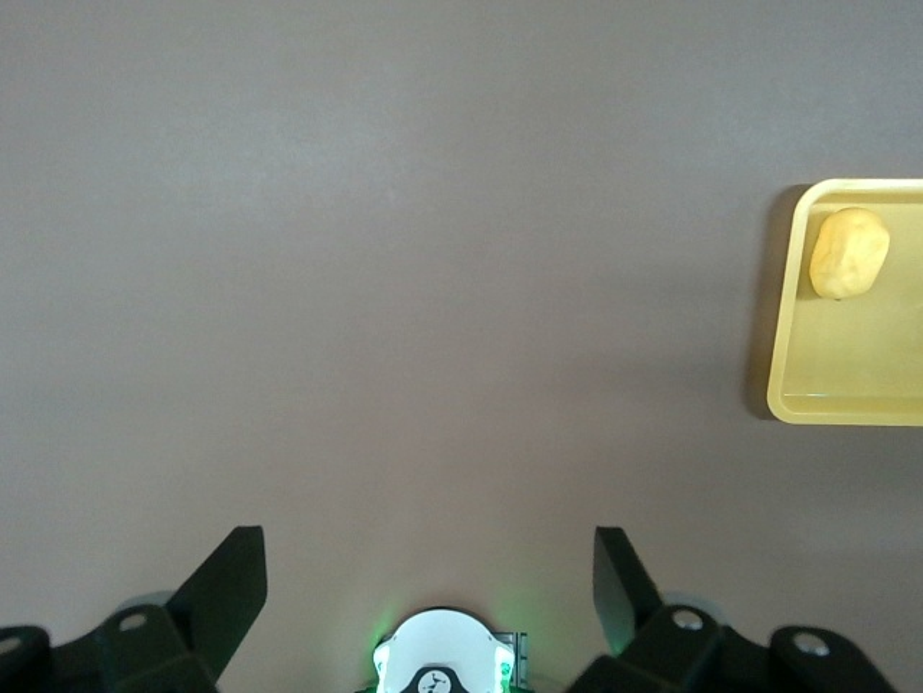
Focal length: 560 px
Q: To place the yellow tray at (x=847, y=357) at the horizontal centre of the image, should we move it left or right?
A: Left.
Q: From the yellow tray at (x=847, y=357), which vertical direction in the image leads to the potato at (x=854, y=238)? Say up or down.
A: Up.
